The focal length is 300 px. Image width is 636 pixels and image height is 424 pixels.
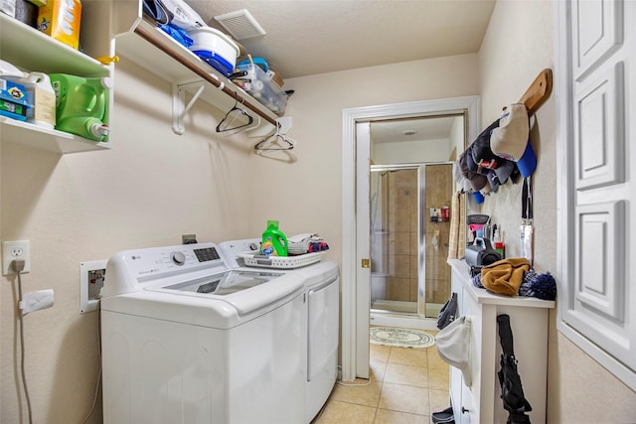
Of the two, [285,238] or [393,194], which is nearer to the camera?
[285,238]

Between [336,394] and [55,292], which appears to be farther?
[336,394]

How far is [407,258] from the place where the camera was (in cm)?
401

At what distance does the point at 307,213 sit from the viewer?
95.3 inches

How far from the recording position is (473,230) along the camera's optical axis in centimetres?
183

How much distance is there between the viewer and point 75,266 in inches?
48.3

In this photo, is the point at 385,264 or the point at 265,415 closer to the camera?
the point at 265,415

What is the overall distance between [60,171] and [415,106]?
6.84 ft

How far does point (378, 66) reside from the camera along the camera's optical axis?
230 centimetres

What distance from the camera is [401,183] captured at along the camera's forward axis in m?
4.02

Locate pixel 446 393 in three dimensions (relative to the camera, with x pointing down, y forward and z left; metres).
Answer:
(1.26, 2.09, -0.89)

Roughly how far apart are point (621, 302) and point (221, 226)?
201 centimetres

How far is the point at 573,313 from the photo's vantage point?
2.63ft

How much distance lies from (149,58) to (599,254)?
1911 millimetres

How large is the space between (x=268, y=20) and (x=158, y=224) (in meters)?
1.34

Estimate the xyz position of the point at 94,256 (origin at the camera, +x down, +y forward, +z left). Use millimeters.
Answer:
(193, 1303, 962)

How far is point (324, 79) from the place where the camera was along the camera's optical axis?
2416 millimetres

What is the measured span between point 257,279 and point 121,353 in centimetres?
62

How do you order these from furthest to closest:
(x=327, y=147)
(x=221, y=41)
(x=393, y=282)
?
(x=393, y=282)
(x=327, y=147)
(x=221, y=41)

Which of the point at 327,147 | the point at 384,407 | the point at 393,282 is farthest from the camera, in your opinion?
the point at 393,282

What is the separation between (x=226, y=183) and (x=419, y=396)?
201cm

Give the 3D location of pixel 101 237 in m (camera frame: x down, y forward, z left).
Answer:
(0.11, 1.33, 0.95)

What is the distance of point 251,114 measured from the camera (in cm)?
226
